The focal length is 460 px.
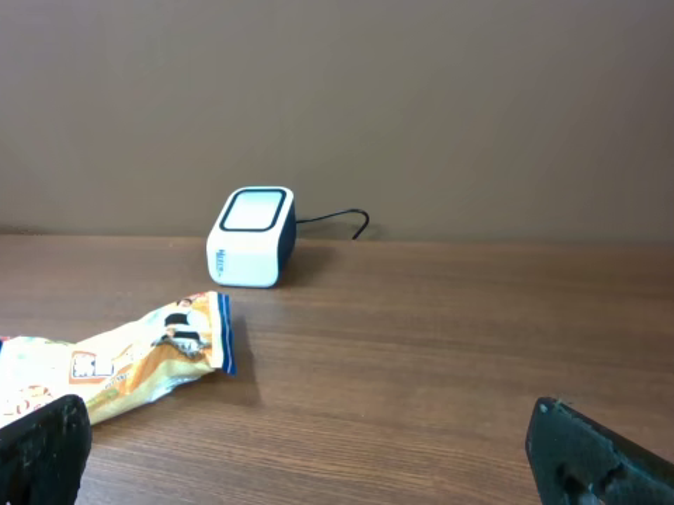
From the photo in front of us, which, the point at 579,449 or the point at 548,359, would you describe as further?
the point at 548,359

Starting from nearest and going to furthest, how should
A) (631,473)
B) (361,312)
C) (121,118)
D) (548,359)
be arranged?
1. (631,473)
2. (548,359)
3. (361,312)
4. (121,118)

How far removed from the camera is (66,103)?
65.1 centimetres

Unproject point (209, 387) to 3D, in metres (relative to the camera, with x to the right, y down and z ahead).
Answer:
(-0.108, 0.115, 0.379)

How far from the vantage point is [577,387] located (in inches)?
14.16

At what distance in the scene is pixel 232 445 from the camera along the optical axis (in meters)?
0.323

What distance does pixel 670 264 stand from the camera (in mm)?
523

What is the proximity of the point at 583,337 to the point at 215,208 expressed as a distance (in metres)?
0.500

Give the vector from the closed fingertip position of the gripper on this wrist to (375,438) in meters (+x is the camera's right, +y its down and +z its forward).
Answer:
(0.033, 0.097, 0.229)

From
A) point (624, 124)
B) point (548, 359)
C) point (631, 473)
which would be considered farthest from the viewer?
point (624, 124)

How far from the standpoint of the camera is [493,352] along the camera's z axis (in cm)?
40.3

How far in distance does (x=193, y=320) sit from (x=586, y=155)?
47.8cm

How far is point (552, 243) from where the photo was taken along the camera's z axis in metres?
0.589

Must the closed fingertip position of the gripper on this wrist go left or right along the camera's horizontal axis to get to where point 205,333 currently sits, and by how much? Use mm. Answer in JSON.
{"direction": "left", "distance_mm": 104}

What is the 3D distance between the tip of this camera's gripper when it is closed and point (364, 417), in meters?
0.264

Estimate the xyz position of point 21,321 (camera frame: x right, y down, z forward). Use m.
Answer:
(-0.361, 0.080, 0.497)

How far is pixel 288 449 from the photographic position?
1.042ft

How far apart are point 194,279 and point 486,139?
15.68 inches

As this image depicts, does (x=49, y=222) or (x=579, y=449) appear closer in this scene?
(x=579, y=449)

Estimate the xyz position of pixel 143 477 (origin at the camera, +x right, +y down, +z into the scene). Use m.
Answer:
(-0.131, 0.153, 0.300)

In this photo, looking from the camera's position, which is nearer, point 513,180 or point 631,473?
point 631,473

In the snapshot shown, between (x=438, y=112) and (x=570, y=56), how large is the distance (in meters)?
0.148

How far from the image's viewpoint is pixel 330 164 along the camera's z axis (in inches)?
24.18

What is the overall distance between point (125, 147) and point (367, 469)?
57.9 cm

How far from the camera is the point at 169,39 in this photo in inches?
22.96

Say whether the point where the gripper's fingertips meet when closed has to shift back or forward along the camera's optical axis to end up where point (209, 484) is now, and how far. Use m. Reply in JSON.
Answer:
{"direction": "forward", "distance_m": 0.199}

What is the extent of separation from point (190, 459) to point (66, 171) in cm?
58.0
